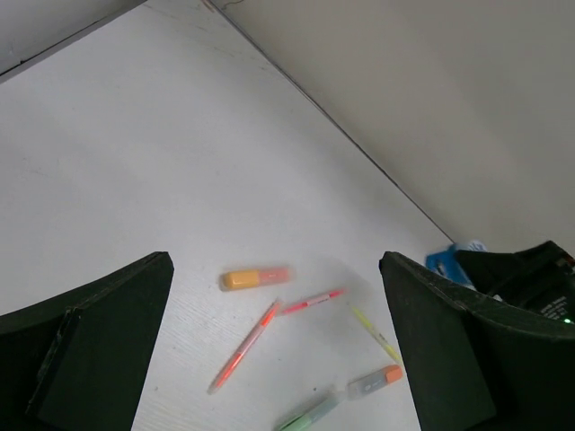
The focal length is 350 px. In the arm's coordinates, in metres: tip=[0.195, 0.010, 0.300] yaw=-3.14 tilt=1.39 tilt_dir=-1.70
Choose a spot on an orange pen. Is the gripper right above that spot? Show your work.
Orange pen: pixel (254, 334)
Going straight down, the gripper lands at: (122, 339)
Gap right in the picture: about 0.161 m
Gap up in the picture: about 0.020 m
Picture right, in the arm's axes = (cos(yaw), sin(yaw)) = (cos(-3.14), sin(-3.14)) = (-1.000, -0.002)
Picture up, in the arm's axes = (-sin(yaw), cos(yaw)) = (0.002, -1.000)
Move = gap right * picture right + gap up * picture up = 0.161 * (-1.000, -0.002) + 0.020 * (0.002, -1.000) = (-0.161, -0.020) m
Target = tip + move = (0.195, 0.010) + (-0.161, -0.020) = (0.034, -0.010) m
Distance to move = sqrt((-0.161)^2 + (-0.020)^2) = 0.162 m
Lined up (within 0.02 m)? 0.162 >= 0.02, so no
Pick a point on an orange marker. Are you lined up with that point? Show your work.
Orange marker: pixel (234, 280)
Going straight down, the gripper lands at: (122, 339)
Gap right in the picture: about 0.121 m
Gap up in the picture: about 0.083 m
Picture right, in the arm's axes = (cos(yaw), sin(yaw)) = (cos(-3.14), sin(-3.14)) = (-1.000, -0.002)
Picture up, in the arm's axes = (-sin(yaw), cos(yaw)) = (0.002, -1.000)
Move = gap right * picture right + gap up * picture up = 0.121 * (-1.000, -0.002) + 0.083 * (0.002, -1.000) = (-0.121, -0.083) m
Target = tip + move = (0.195, 0.010) + (-0.121, -0.083) = (0.074, -0.073) m
Distance to move = sqrt((-0.121)^2 + (-0.083)^2) = 0.147 m
Lined up (within 0.02 m)? 0.147 >= 0.02, so no
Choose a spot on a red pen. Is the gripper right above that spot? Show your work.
Red pen: pixel (294, 307)
Going straight down, the gripper lands at: (122, 339)
Gap right in the picture: about 0.226 m
Gap up in the picture: about 0.064 m
Picture right, in the arm's axes = (cos(yaw), sin(yaw)) = (cos(-3.14), sin(-3.14)) = (-1.000, -0.002)
Picture up, in the arm's axes = (-sin(yaw), cos(yaw)) = (0.002, -1.000)
Move = gap right * picture right + gap up * picture up = 0.226 * (-1.000, -0.002) + 0.064 * (0.002, -1.000) = (-0.226, -0.064) m
Target = tip + move = (0.195, 0.010) + (-0.226, -0.064) = (-0.031, -0.054) m
Distance to move = sqrt((-0.226)^2 + (-0.064)^2) = 0.235 m
Lined up (within 0.02 m)? 0.235 >= 0.02, so no
